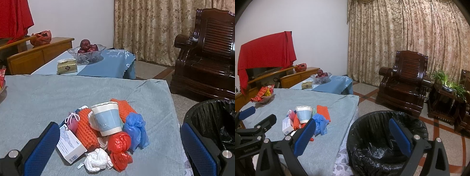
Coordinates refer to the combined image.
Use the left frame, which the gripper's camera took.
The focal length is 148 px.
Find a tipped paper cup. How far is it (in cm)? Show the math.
Pixel: (106, 118)
Opposite edges: (103, 102), (111, 134)
Apparent span = sqrt((111 - 103)^2 + (134 - 102)^2) = 33 px
True span: about 7.4 cm
Distance = focal length * true span / apparent span = 148 * 7.4 / 33 = 33.2 cm
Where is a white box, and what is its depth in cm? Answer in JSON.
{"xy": [70, 145], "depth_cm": 30.5}
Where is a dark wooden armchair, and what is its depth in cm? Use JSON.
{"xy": [213, 55], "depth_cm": 157.3}
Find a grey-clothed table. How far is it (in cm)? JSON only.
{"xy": [23, 107], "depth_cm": 50.4}
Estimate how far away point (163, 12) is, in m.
2.063
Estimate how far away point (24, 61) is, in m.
1.214
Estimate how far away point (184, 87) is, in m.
1.425
